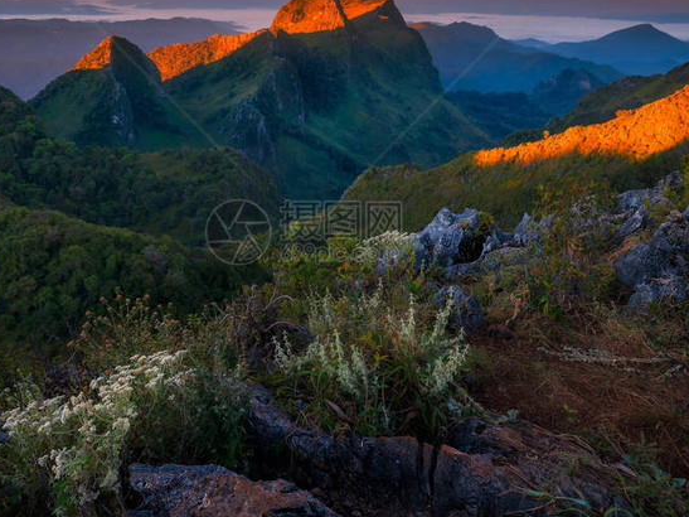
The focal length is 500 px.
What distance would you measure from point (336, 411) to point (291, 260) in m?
3.72

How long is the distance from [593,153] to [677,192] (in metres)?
66.5

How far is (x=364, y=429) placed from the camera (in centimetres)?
362

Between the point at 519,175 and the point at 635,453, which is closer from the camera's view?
the point at 635,453

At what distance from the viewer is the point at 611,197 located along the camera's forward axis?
10311 mm

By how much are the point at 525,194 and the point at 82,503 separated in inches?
2716

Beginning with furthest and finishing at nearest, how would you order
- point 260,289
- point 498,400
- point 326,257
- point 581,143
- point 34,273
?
point 581,143, point 34,273, point 326,257, point 260,289, point 498,400

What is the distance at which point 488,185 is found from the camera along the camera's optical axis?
74.7 metres

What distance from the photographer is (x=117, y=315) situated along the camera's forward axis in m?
5.02

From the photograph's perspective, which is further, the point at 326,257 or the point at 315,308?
the point at 326,257

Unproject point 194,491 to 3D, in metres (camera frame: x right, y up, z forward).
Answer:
(-0.89, -1.36, 2.95)

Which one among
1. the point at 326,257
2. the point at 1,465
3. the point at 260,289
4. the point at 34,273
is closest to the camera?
the point at 1,465

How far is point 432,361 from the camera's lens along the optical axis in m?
4.02

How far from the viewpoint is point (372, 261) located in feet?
24.1

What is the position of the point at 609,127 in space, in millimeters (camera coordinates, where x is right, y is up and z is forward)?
(36126, 18069, 71094)

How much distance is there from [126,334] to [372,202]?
7519 cm

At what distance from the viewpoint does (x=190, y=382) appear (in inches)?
138

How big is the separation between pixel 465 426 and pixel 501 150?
8323 centimetres

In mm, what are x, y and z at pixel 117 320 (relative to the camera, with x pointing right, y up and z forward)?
(-2517, -688, 5391)

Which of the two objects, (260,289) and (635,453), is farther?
(260,289)

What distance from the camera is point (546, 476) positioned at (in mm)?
3375

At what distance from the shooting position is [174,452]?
3435 millimetres

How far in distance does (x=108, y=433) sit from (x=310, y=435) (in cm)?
133
